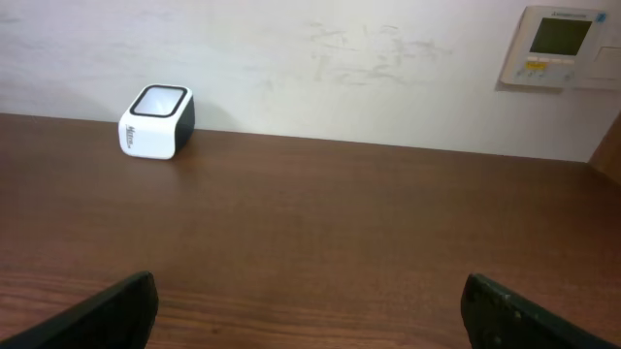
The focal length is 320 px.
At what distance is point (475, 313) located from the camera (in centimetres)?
8.8

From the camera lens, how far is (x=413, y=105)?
59.8cm

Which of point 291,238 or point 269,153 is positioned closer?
point 291,238

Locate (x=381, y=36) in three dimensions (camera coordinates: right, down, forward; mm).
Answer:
(128, -236, 540)

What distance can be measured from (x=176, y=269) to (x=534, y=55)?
64.2cm

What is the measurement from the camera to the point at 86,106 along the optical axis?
2.021 ft

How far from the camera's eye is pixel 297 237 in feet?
1.209

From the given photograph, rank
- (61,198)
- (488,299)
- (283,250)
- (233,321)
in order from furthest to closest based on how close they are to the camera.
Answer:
(61,198)
(283,250)
(233,321)
(488,299)

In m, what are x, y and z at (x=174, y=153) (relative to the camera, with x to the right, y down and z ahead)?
(-0.213, -0.032, 0.502)

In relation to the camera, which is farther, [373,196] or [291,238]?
[373,196]

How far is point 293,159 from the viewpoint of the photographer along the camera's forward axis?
0.546m

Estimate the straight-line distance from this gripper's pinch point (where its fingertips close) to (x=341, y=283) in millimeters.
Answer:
235

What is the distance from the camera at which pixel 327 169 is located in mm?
523

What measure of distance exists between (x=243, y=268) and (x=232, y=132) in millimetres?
366

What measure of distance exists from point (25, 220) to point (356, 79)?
0.521 meters

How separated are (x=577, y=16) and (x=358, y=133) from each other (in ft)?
1.304

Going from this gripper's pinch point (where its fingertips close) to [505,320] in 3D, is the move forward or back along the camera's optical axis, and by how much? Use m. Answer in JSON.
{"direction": "back", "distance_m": 0.020}

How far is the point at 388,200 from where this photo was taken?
0.456m

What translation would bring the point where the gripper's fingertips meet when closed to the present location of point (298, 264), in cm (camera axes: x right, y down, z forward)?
(-1.0, 6.1, 23.8)

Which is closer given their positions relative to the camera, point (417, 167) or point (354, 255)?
point (354, 255)

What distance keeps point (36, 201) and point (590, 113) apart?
91.0cm

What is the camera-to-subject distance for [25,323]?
0.253m

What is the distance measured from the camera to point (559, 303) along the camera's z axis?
12.31 inches

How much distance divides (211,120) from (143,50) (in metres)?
0.168

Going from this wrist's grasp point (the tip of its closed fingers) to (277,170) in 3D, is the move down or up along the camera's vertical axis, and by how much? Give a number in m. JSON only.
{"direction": "up", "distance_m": 0.040}

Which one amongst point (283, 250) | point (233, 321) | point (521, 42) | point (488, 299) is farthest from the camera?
point (521, 42)

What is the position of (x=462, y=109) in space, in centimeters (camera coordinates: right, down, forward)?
(29.5, -12.3, 59.8)
